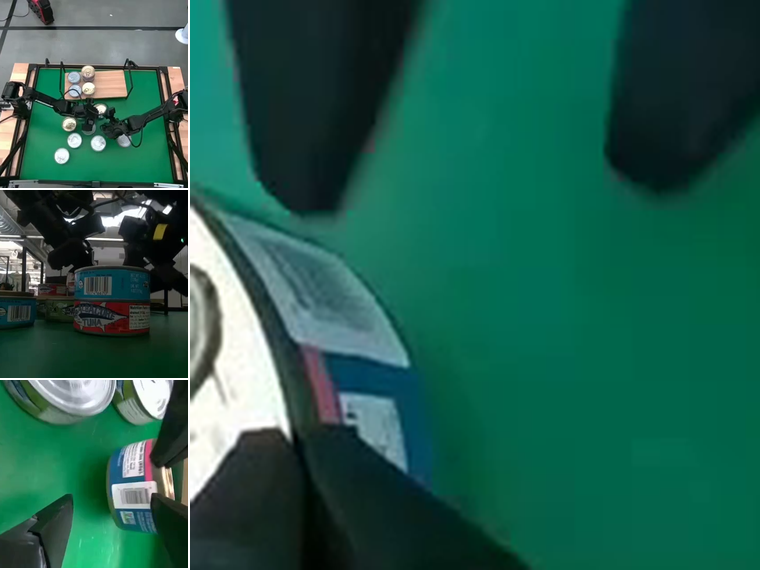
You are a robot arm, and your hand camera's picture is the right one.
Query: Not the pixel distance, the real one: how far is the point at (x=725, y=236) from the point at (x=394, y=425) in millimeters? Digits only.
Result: 73
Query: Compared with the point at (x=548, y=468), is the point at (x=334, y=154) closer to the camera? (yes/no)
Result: Yes.
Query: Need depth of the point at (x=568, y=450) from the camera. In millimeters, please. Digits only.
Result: 175
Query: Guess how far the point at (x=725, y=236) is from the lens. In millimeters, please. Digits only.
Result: 185
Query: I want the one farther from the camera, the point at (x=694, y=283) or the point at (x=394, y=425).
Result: point at (x=694, y=283)
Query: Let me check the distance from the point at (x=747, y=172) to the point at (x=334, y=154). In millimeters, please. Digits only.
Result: 96
